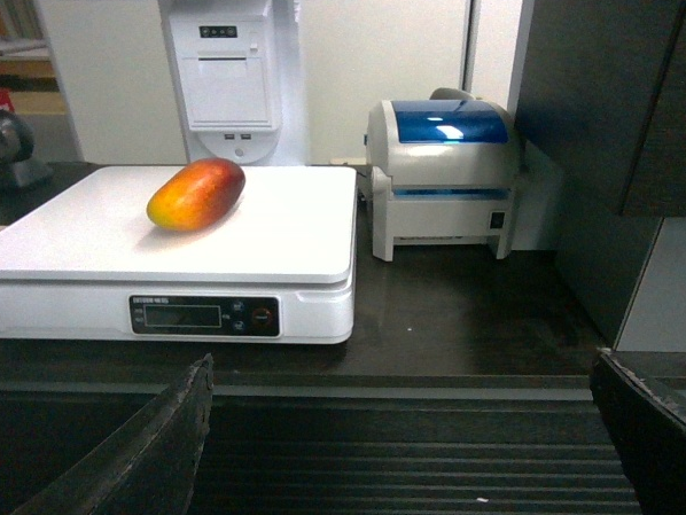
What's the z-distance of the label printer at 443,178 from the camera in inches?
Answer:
about 20.6 inches
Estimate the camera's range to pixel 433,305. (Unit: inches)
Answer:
about 19.6 inches
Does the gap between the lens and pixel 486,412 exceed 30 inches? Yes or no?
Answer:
no
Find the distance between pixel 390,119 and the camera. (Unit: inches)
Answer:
about 21.3 inches
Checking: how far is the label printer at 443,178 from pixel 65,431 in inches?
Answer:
about 18.1 inches
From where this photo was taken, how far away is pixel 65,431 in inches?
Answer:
about 17.3 inches
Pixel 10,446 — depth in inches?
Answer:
about 17.7 inches
